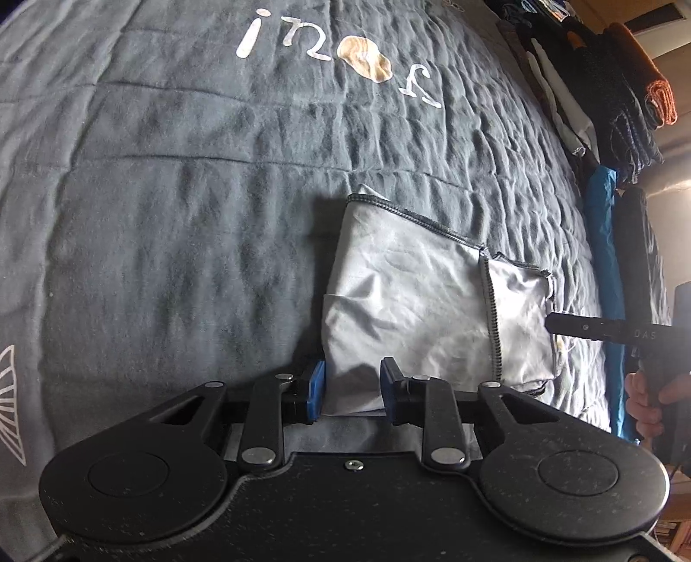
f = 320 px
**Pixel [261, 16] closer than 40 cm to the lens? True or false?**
True.

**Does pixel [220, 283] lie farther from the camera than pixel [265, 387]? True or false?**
True.

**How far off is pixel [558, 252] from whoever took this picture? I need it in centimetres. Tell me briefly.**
35 cm from the camera.

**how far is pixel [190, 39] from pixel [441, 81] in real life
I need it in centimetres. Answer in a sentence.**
I get 26 cm.

